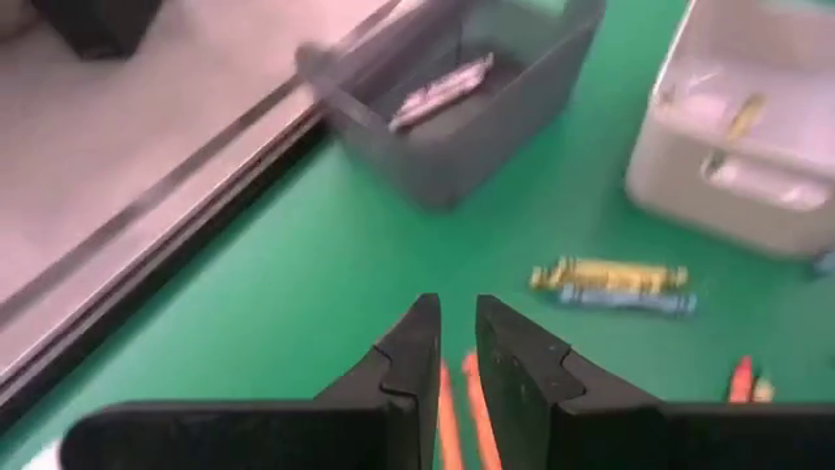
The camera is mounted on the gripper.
Question: Is 30 cm of forward travel too little to carry the fingertips to the point where they line up with the blue crayon at (671, 304)?
Answer: No

Question: For the red crayon at (740, 391) to reach the location of the blue crayon at (671, 304), what distances along the camera's left/right, up/down and forward/back are needed? (Unit: centimeters)
Answer: Left by 2.2 cm, up by 4.2 cm and forward by 2.7 cm

